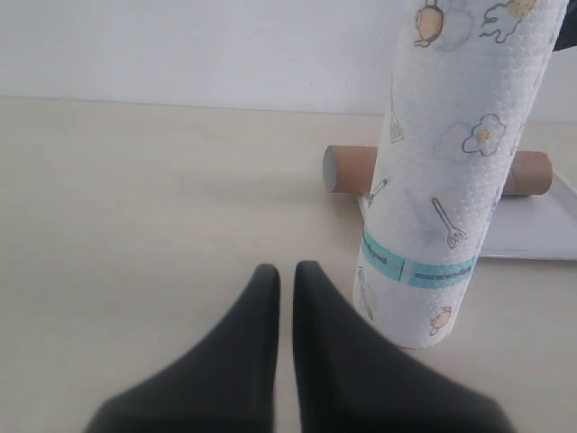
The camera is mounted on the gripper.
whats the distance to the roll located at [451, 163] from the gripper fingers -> approx 6.4 in
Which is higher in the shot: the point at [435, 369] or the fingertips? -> the fingertips
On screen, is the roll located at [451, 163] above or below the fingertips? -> above
